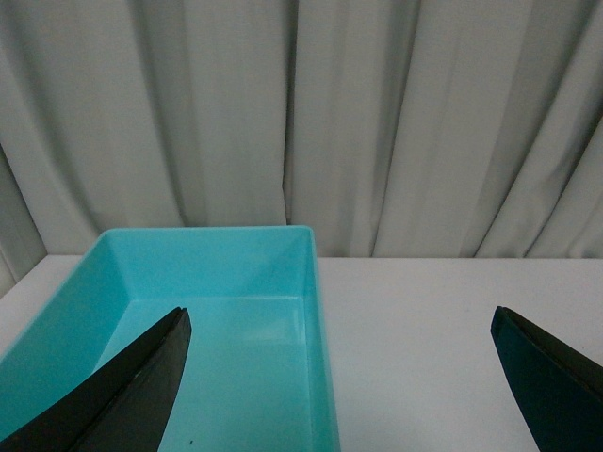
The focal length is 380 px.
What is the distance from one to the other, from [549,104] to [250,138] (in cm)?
33.9

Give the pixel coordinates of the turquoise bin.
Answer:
[316, 312]

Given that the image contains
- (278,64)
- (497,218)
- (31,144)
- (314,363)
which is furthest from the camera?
(497,218)

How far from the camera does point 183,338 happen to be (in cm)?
9.6

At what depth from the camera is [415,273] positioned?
1.734 ft

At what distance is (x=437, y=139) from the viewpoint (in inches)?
16.55

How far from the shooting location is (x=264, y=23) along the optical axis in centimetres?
35.4

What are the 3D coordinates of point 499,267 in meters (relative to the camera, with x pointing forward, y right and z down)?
(0.541, 0.288, 0.053)

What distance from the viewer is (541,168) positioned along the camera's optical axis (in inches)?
17.49

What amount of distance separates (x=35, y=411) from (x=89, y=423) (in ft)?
1.021

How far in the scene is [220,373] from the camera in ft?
1.245

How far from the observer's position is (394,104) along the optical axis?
419 millimetres

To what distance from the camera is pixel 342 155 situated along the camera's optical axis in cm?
43.9

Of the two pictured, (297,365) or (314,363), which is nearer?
(314,363)

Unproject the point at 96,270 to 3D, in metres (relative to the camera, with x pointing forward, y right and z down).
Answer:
(0.394, -0.216, 0.041)

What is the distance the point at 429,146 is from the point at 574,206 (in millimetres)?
224

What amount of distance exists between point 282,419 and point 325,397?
0.109 m

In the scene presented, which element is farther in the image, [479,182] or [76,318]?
[479,182]
